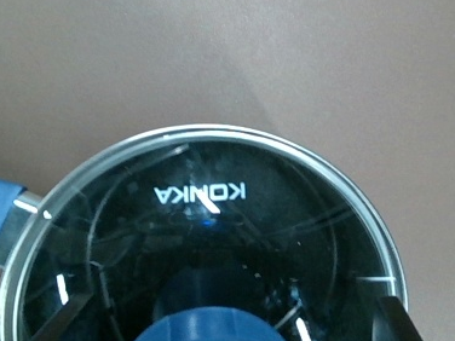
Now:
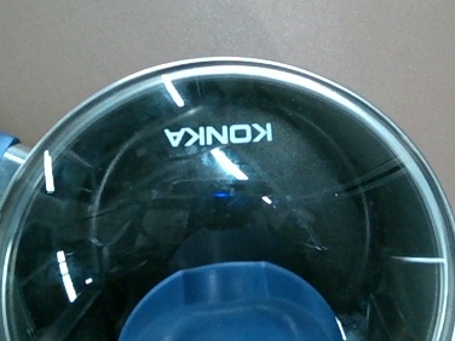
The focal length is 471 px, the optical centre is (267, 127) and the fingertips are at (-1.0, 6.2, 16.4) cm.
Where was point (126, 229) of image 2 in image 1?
[124, 254]
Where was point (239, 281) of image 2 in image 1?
[215, 323]
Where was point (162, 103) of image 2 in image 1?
[152, 164]
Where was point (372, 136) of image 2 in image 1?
[331, 189]
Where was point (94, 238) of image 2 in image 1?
[95, 261]
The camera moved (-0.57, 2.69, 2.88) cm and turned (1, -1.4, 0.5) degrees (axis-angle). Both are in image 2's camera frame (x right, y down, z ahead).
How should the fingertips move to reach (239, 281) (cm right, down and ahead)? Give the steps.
In image 1: (215, 323)
Lens distortion: small
Corrected for the turn = (215, 323) rotated by (-1, 1.4, -0.5) degrees = (228, 333)
Shift in y = 333 - 281 = 52 px
Pixels from centre = 333 - 127 = 206 px
Depth = (focal length × move down - pixels from centre × move ahead) / shift = (471 × 2.69 - 206 × 2.88) / 52 = (1266.99 - 593.28) / 52 = 673.71 / 52 = 13.0 cm
Right of the camera = (x - centre x) × depth / focal length = (239 - 267) × 13.0 / 471 = -0.8 cm
Down from the camera = (y - centre y) × depth / focal length = (281 - 127) × 13.0 / 471 = 4.3 cm
Offset = (right, down, depth) - fingertips = (-0.8, 4.3, 13.0) - (-1.0, 6.2, 16.4) = (0.2, -1.9, -3.4) cm
Would the fingertips close on that exact spot? no
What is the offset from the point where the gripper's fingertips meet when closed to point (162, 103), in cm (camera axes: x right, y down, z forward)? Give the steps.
In image 1: (152, 164)
Lens distortion: small
Corrected for the turn = (152, 164) rotated by (-1, 1.4, -0.5) degrees = (164, 173)
Shift in y = 173 - 103 = 70 px
Pixels from centre = 173 - 127 = 46 px
Depth = (focal length × move down - pixels from centre × move ahead) / shift = (471 × 2.69 - 46 × 2.88) / 70 = (1266.99 - 132.48) / 70 = 1134.51 / 70 = 16.2 cm
Right of the camera = (x - centre x) × depth / focal length = (162 - 267) × 16.2 / 471 = -3.6 cm
Down from the camera = (y - centre y) × depth / focal length = (103 - 127) × 16.2 / 471 = -0.8 cm
Offset = (right, down, depth) - fingertips = (-3.6, -0.8, 16.2) - (-1.0, 6.2, 16.4) = (-2.6, -7.0, -0.2) cm
Would the fingertips close on that exact spot? no
